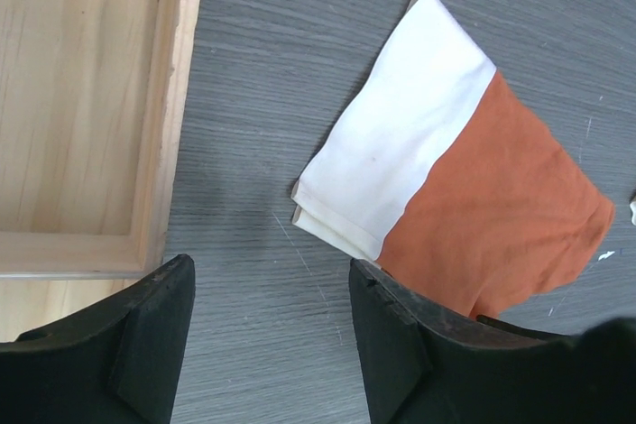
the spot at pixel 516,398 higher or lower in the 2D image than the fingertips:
lower
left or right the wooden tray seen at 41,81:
left
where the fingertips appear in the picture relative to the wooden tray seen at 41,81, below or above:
below
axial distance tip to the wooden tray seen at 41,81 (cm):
5
